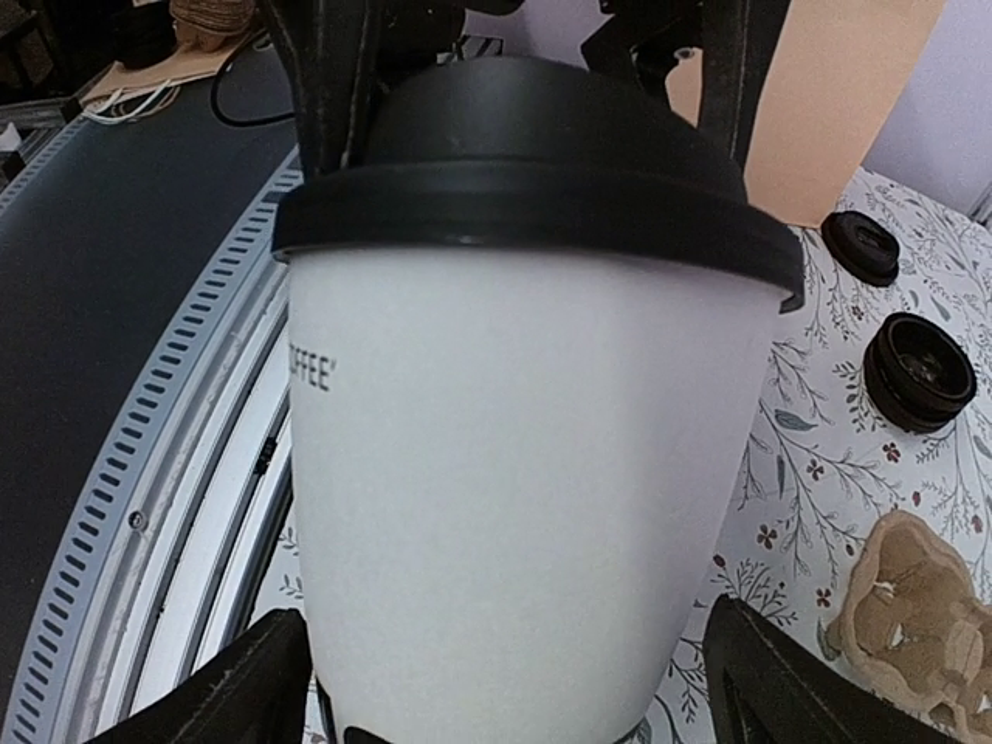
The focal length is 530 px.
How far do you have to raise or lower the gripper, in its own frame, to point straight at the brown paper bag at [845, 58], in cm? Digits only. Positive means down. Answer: -17.1
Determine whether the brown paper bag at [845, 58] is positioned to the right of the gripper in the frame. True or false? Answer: True.
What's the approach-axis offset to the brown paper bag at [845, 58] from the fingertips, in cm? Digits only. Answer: 28.0
